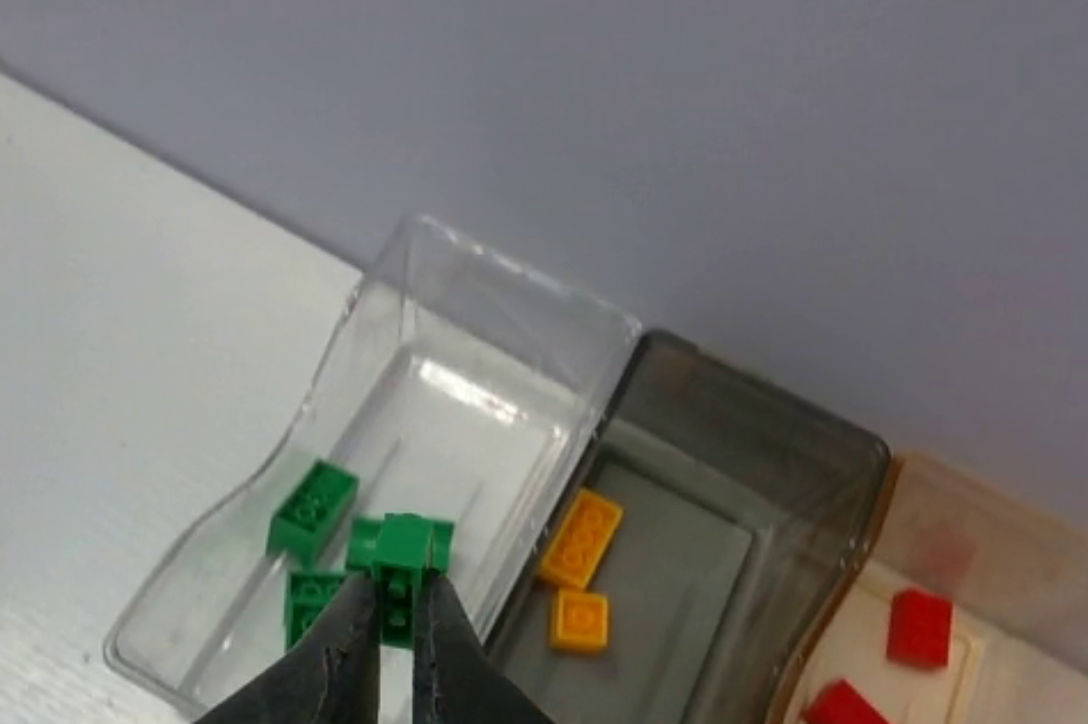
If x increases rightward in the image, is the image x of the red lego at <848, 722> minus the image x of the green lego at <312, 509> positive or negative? positive
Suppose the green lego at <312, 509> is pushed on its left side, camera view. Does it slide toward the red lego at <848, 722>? yes
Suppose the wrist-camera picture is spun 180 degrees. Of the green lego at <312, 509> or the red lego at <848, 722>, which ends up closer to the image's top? the red lego
